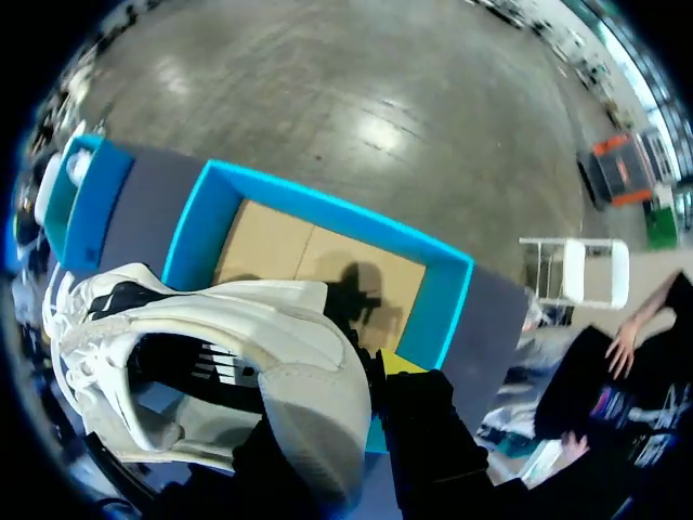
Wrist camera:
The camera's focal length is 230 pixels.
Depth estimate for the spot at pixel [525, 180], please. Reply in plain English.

I'd say 4.8 ft.

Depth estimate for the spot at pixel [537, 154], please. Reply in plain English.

I'd say 5.0 ft.

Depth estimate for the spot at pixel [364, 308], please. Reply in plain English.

I'd say 1.3 ft.

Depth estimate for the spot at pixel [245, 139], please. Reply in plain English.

I'd say 3.7 ft.

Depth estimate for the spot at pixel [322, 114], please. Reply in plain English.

I'd say 3.9 ft.

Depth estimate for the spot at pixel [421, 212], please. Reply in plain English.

I'd say 4.2 ft.

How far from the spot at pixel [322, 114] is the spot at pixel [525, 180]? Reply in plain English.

Close to 5.5 ft.

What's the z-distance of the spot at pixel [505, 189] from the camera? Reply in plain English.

4.6 ft from the camera.

